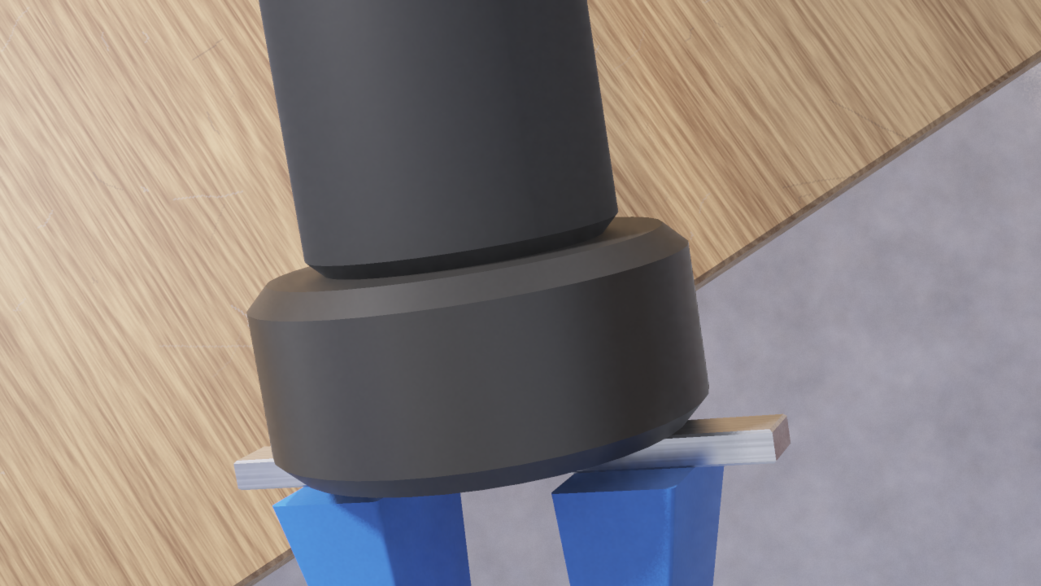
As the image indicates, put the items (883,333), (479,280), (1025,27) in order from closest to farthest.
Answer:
(479,280)
(1025,27)
(883,333)

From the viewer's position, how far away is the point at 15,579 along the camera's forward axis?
1.892ft

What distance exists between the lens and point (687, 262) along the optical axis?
0.914 ft

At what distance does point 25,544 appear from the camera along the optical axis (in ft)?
1.898

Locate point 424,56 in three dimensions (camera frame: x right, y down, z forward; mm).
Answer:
(-16, -38, 256)

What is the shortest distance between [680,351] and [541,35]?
0.059 meters

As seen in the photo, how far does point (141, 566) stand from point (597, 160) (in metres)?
0.360

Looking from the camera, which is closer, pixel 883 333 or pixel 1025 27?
pixel 1025 27

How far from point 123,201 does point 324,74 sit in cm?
35.6

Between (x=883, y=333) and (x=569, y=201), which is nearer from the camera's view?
(x=569, y=201)

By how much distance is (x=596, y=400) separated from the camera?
256mm

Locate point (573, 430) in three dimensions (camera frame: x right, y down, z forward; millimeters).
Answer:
(9, 22, 255)

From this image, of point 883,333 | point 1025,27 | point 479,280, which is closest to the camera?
point 479,280

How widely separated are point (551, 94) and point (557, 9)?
15mm

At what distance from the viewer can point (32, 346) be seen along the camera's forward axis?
589mm

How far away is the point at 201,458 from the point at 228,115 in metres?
0.131

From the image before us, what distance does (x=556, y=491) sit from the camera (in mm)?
272

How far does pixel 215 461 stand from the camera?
58.2 centimetres

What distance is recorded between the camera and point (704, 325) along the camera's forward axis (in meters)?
1.321

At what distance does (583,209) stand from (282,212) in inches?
13.47

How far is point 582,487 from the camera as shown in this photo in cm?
27.2

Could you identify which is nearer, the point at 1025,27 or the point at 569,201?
the point at 569,201

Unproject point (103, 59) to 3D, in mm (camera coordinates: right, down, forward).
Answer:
(-160, -89, 606)
